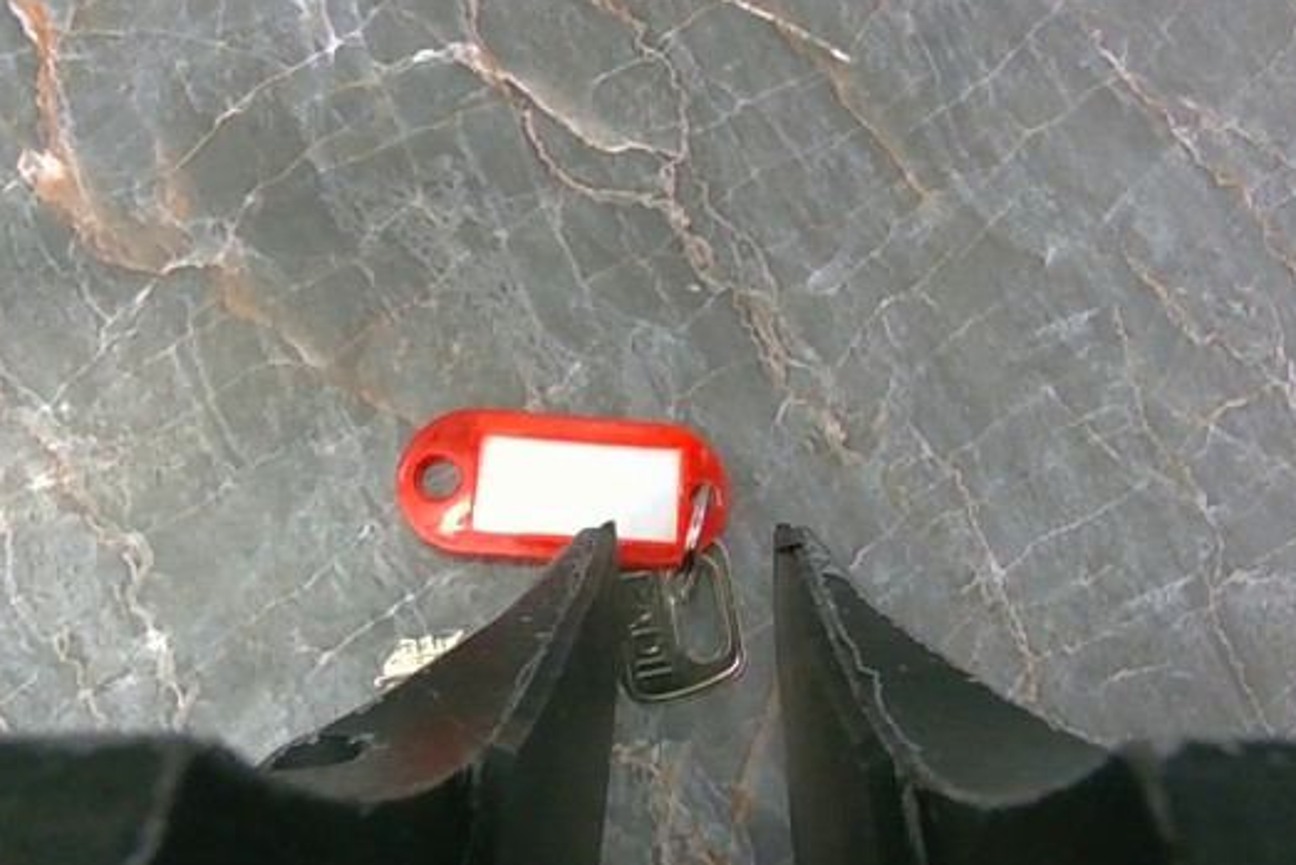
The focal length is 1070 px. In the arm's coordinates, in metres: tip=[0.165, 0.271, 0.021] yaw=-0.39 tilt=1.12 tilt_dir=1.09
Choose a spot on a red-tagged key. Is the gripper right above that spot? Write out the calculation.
Red-tagged key: at (516, 477)
Where the gripper would land: (685, 555)
Error right in the picture ≈ -0.025 m
Error up in the picture ≈ 0.010 m
Picture right, in the arm's axes = (cos(yaw), sin(yaw)) = (cos(-0.39), sin(-0.39)) = (0.925, -0.380)
Picture up, in the arm's axes = (-sin(yaw), cos(yaw)) = (0.380, 0.925)
Move = error right * picture right + error up * picture up = -0.025 * (0.925, -0.380) + 0.010 * (0.380, 0.925) = (-0.019, 0.019) m
Goal = tip + move = (0.165, 0.271) + (-0.019, 0.019) = (0.146, 0.290) m
Length of the move = sqrt((-0.019)^2 + 0.019^2) = 0.027 m
Lined up (within 0.02 m)? 0.027 >= 0.02, so no
